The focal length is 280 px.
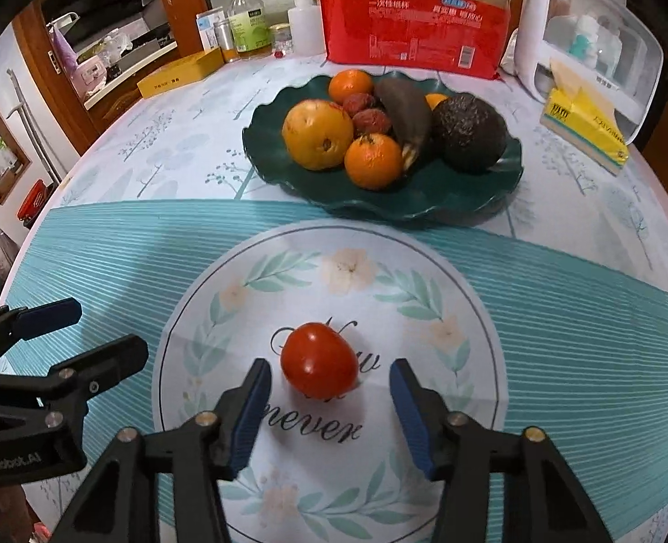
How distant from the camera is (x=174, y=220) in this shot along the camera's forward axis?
0.200 m

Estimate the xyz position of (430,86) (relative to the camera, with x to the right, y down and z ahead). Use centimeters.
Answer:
(10.9, -21.1, 25.3)

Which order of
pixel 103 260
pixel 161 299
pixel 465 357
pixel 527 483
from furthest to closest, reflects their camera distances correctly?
1. pixel 103 260
2. pixel 161 299
3. pixel 465 357
4. pixel 527 483

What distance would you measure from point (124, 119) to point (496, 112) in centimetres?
62.4

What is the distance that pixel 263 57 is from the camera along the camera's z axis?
43.2cm

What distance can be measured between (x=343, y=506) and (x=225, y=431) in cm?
8.0

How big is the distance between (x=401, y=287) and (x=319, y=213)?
0.075 meters

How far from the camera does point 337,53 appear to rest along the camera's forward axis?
1.109 ft

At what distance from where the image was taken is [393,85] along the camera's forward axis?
0.191m

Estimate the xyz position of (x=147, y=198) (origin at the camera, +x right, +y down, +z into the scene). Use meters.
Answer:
(-0.180, -0.075, 0.222)

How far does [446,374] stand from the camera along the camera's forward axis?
5.06 inches

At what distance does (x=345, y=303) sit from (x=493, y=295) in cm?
9.0

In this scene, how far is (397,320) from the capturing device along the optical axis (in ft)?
0.479

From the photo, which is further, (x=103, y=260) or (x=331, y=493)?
(x=103, y=260)

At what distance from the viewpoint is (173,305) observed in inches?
6.31

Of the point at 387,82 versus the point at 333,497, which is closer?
the point at 333,497

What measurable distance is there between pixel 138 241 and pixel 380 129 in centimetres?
21.5

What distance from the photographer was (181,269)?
174 mm

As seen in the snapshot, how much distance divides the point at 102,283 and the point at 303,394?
0.194 m

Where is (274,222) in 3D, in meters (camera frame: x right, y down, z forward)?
(-0.041, -0.034, 0.187)

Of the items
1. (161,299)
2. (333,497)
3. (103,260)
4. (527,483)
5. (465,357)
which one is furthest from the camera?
(103,260)

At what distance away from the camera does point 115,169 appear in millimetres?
272

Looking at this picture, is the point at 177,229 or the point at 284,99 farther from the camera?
the point at 284,99
